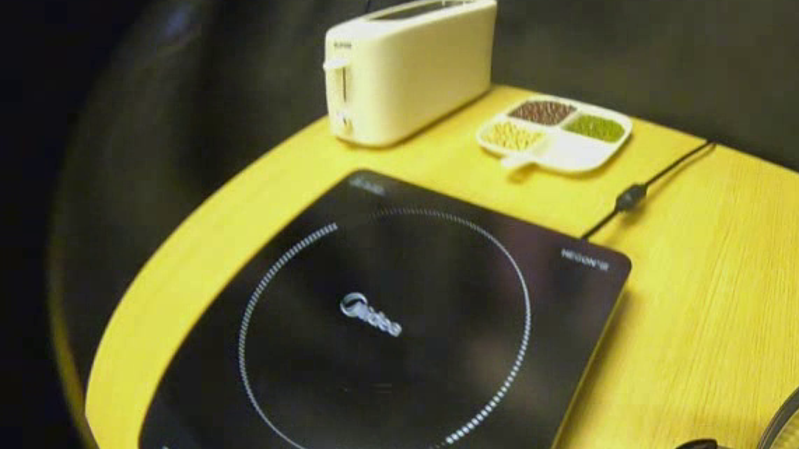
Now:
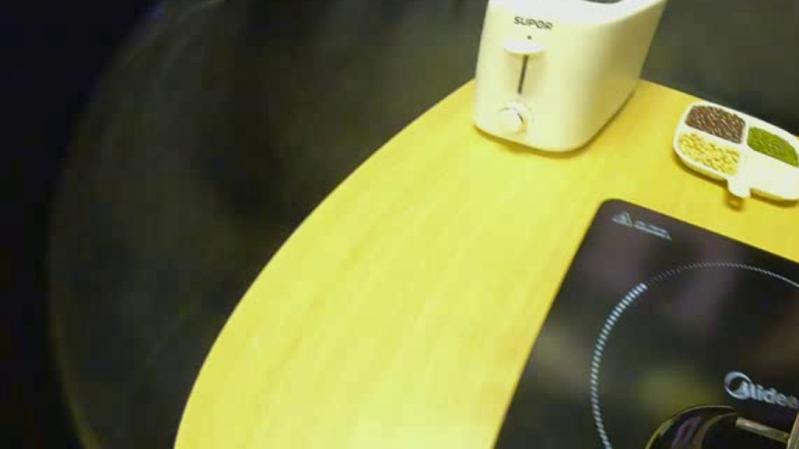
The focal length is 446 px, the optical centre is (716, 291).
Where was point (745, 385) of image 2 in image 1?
[359, 305]
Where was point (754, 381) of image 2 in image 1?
[370, 303]
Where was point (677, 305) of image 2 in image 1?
[349, 245]
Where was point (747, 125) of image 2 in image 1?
[578, 112]
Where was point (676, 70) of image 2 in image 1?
[526, 71]
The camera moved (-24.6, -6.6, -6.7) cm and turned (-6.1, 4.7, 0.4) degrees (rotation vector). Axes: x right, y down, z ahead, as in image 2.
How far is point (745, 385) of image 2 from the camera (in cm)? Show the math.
Same point in image 1: (359, 305)
Lens distortion: too large to triangulate
Estimated depth: about 25.0 cm
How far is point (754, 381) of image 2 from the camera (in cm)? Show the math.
Same point in image 1: (370, 303)
Lens distortion: too large to triangulate
Estimated depth: about 25.5 cm
